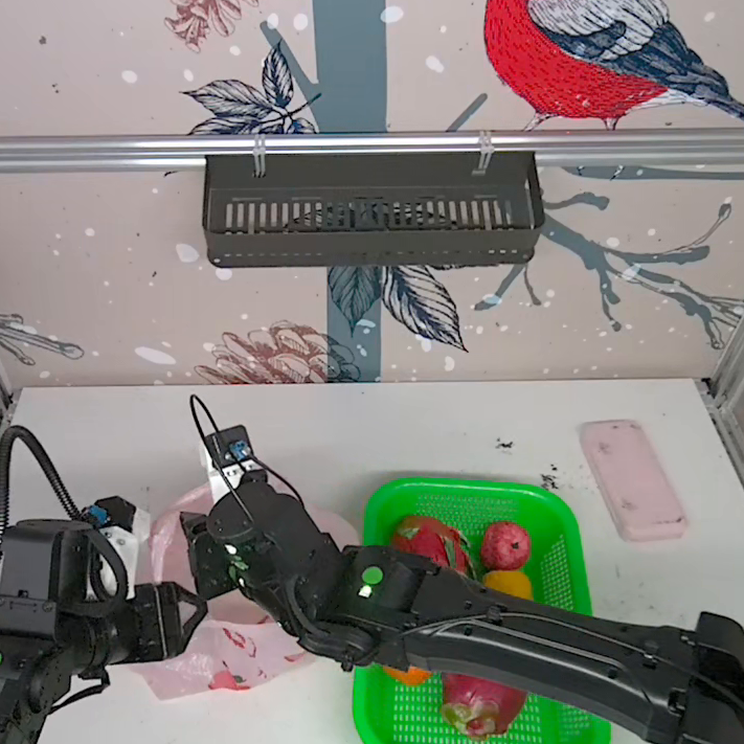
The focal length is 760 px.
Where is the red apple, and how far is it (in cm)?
(505, 543), 97.2 cm
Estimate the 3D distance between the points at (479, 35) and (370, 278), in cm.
36.3
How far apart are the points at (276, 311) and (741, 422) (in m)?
0.791
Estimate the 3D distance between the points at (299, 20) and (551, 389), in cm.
68.9
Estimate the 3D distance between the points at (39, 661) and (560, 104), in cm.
87.7
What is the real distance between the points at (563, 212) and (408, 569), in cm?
71.4
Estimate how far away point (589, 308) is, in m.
1.193
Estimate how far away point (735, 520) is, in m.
1.094
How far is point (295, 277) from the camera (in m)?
1.153
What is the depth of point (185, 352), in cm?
125.2
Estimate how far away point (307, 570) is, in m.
0.558
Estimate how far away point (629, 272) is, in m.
1.141
